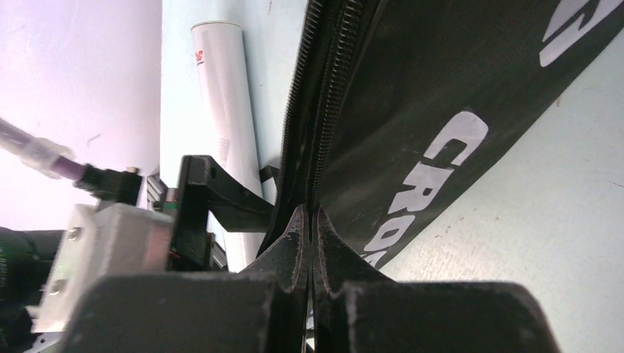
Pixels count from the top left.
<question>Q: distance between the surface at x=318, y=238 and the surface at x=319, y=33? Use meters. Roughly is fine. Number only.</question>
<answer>0.06</answer>
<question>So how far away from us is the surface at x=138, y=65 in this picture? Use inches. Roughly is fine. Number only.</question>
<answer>27</answer>
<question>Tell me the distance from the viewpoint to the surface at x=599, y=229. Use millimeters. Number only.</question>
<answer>220</answer>
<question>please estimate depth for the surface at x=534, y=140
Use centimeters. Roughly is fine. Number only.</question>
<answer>24</answer>
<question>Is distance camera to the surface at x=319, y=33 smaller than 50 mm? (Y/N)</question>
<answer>N</answer>
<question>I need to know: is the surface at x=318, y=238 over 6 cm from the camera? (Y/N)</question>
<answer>Y</answer>
